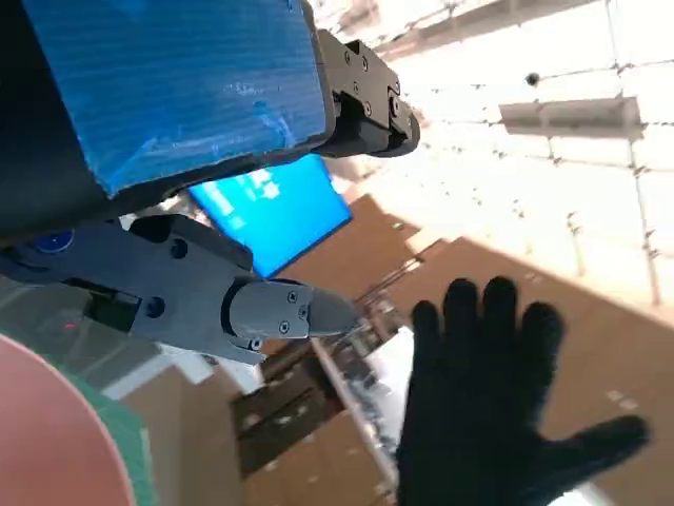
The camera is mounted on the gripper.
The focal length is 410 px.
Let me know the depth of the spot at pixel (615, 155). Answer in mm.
2748
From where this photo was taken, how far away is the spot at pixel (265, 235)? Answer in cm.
121.2
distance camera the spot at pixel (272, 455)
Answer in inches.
111.3
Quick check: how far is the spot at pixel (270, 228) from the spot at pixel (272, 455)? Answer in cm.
218.8
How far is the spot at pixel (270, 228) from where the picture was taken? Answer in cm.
121.2
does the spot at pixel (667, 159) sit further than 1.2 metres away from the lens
yes
